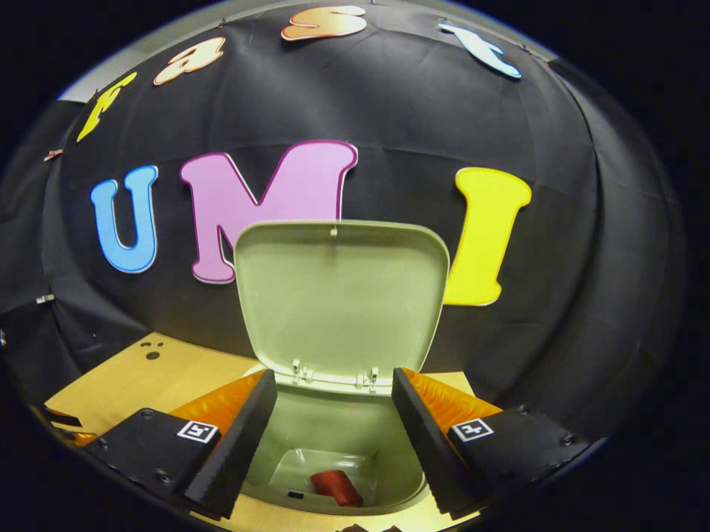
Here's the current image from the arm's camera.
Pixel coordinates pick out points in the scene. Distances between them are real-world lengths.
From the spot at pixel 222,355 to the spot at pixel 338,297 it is 65 centimeters.
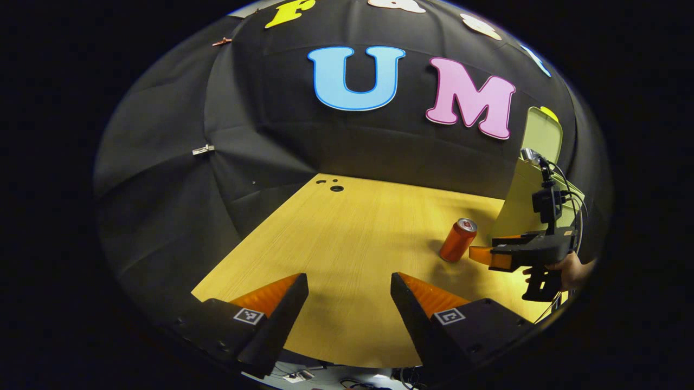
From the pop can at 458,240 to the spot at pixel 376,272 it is 20 centimeters.
